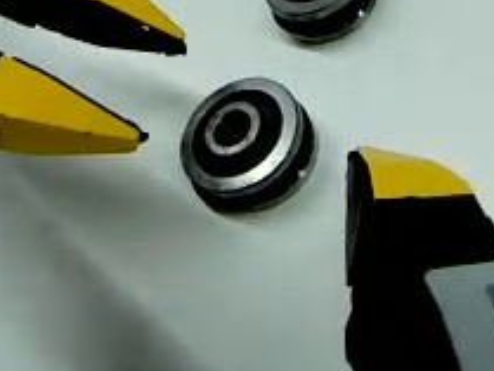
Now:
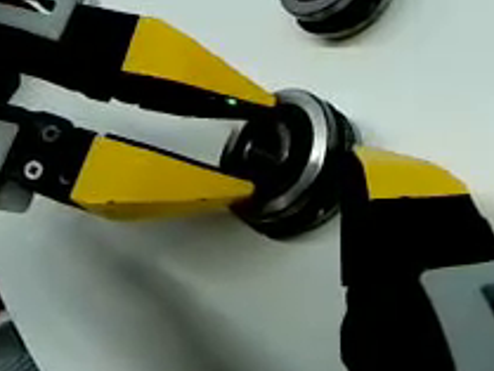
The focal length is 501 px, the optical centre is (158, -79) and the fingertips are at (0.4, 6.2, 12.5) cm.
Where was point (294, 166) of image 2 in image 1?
[258, 150]
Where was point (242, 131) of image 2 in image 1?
[211, 106]
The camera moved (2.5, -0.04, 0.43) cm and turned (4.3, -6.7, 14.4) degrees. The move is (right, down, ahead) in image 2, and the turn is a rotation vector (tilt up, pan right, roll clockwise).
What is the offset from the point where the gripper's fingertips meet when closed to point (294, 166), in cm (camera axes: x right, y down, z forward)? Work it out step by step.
Same point in image 1: (258, 150)
Lens distortion: significant, but it mostly cancels in the depth
Corrected for the turn = (258, 150) rotated by (-4.3, 6.7, -14.4) degrees = (389, 164)
Shift in x = 389 - 294 = 95 px
Pixels from centre = 389 - 158 = 231 px
Depth = (focal length · move right - pixels from centre · move ahead) / shift = (501 · 2.5 - 231 · 0.43) / 95 = (1252.5 - 99.33) / 95 = 1153.17 / 95 = 12.1 cm
Right of the camera ≈ 3.7 cm
Down from the camera ≈ 6.7 cm
From the fingertips = (right, down, depth) - fingertips = (3.7, 6.7, 12.1) - (0.4, 6.2, 12.5) = (3.3, 0.5, -0.4) cm
Is that point where the fingertips would close? maybe
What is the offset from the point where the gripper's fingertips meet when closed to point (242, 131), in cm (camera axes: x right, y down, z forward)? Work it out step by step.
Same point in image 1: (211, 106)
Lens distortion: significant, but it mostly cancels in the depth
Corrected for the turn = (211, 106) rotated by (-4.3, 6.7, -14.4) degrees = (325, 127)
Shift in x = 325 - 242 = 83 px
Pixels from centre = 325 - 158 = 167 px
Depth = (focal length · move right - pixels from centre · move ahead) / shift = (501 · 2.5 - 167 · 0.43) / 83 = (1252.5 - 71.81) / 83 = 1180.69 / 83 = 14.2 cm
Right of the camera ≈ 2.6 cm
Down from the camera ≈ 6.4 cm
From the fingertips = (right, down, depth) - fingertips = (2.6, 6.4, 14.2) - (0.4, 6.2, 12.5) = (2.2, 0.2, 1.7) cm
Is that point where the fingertips would close? no
